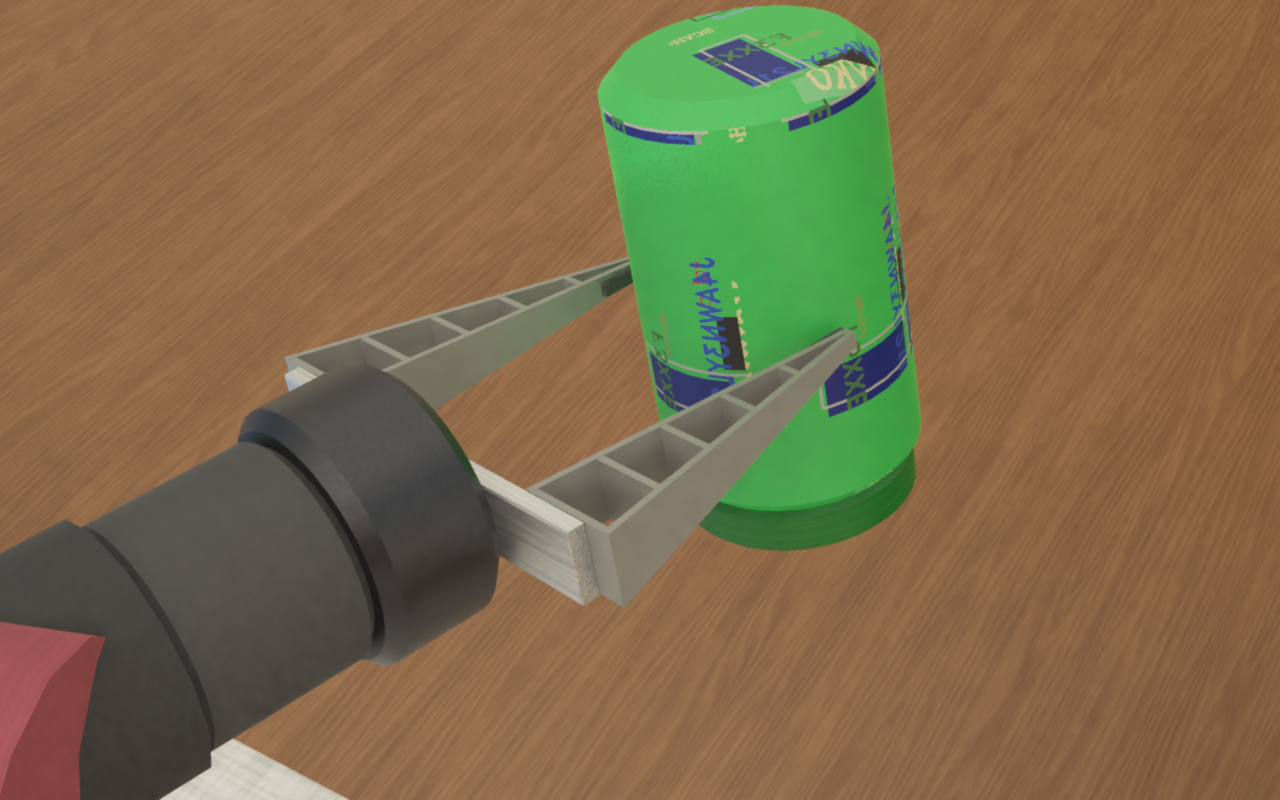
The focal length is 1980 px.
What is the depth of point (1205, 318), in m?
2.073
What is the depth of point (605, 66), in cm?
239.3
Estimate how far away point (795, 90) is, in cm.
52.9
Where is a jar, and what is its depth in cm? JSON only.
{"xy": [771, 253], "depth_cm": 54.5}
